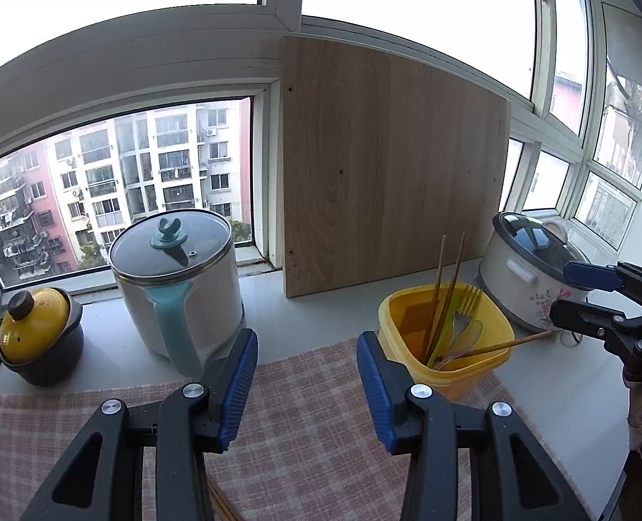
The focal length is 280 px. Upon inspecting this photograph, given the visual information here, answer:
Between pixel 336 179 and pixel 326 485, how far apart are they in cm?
40.1

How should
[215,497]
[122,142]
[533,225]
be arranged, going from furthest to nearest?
[533,225]
[122,142]
[215,497]

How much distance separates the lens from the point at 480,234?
610mm

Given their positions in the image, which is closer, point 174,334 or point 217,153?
point 174,334

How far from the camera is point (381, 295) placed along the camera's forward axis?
1.627 ft

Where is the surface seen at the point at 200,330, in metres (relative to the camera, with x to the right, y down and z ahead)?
(-0.141, 0.082, 0.300)

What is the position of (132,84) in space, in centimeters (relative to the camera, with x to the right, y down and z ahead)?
(-24.2, -23.6, 25.3)

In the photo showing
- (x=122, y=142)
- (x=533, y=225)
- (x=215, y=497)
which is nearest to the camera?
(x=215, y=497)

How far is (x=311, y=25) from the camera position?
0.34 metres

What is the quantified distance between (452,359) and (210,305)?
0.944 feet

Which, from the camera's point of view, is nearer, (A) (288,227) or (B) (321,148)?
(B) (321,148)

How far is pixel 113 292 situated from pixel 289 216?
0.36 metres

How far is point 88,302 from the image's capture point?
0.38 metres

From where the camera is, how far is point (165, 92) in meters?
0.30

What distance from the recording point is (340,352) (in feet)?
1.25

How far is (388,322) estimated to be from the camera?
24.9 cm

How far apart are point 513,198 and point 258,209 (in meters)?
0.90

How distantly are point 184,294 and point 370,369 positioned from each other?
8.84 inches

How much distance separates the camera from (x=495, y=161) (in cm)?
53.2

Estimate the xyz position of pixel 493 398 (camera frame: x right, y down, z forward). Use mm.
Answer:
(254, 197, 317)

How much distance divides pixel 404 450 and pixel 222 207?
49.6 centimetres

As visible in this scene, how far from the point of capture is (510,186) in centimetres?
83.4
